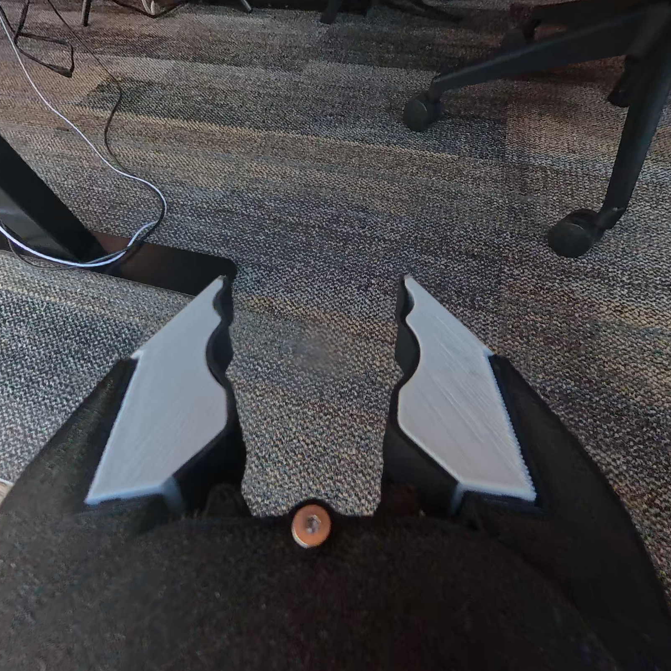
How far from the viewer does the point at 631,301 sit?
1.650ft

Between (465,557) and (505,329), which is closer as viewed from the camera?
(465,557)

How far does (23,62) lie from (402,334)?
142.4cm

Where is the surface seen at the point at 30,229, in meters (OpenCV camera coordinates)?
(-0.436, -0.153, 0.448)

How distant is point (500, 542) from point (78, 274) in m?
0.670

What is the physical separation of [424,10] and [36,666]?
137.6cm

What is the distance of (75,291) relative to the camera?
0.514 meters

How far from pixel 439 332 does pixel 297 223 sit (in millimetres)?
524

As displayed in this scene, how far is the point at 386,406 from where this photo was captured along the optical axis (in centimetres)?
43.5

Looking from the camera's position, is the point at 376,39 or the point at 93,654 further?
the point at 376,39

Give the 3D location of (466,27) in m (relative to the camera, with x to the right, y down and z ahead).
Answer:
(0.361, -0.862, 0.891)

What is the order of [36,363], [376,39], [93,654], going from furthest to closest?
[376,39] → [36,363] → [93,654]

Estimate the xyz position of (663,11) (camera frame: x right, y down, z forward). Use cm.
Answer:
(47.9, -47.8, 48.1)

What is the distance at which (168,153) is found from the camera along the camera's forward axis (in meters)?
0.669

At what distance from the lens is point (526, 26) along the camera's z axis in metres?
0.753

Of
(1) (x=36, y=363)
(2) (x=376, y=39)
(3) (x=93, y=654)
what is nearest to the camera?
(3) (x=93, y=654)

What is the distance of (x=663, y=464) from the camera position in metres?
0.406

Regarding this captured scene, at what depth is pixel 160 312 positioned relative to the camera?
49.8 cm

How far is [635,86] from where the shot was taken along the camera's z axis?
1.664 feet

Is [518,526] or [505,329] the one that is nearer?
[518,526]

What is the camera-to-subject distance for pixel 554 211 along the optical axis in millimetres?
584

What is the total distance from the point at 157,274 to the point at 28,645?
521 millimetres

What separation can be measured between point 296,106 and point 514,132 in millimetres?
477
